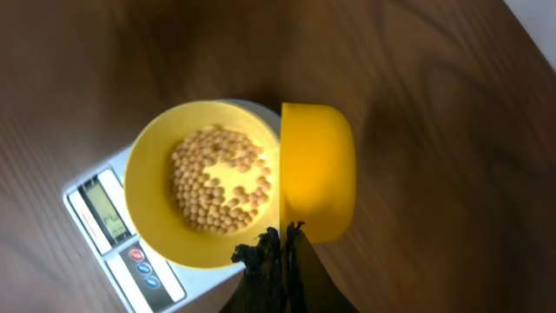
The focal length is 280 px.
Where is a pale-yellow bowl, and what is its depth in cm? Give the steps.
Location: (200, 250)
Edge pixels: (201, 102), (201, 268)
Apparent size = 268 - 102 = 166 px
Physical size: about 11.8 cm
Depth = focal length * physical size / apparent size = 280 * 11.8 / 166 = 19.9 cm
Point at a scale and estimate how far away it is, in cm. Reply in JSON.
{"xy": [157, 285], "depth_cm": 25.9}
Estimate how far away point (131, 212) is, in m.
0.199
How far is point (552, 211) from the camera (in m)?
0.283
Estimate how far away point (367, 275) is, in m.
0.279
